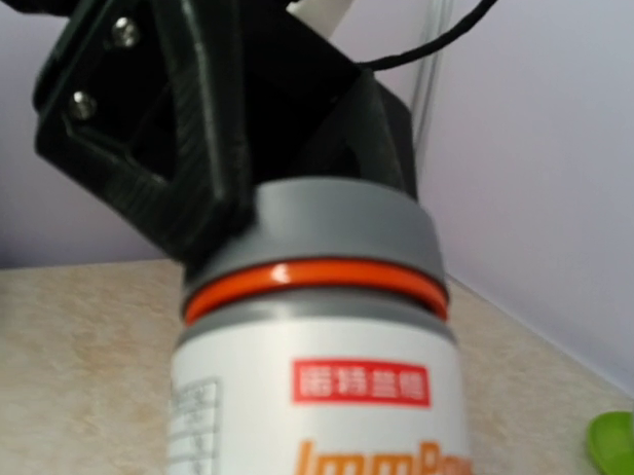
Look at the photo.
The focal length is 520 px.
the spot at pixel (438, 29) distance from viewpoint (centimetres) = 88
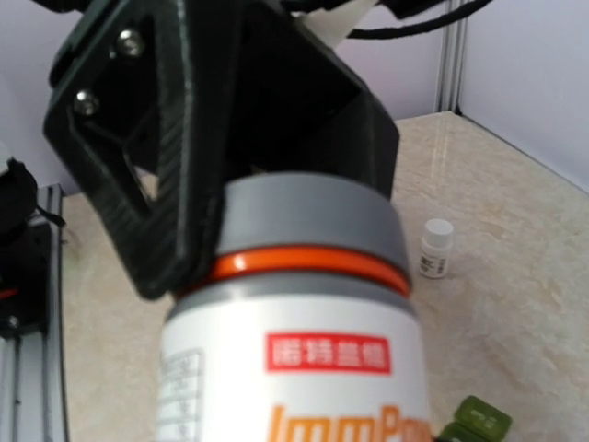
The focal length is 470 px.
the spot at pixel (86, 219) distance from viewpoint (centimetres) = 62
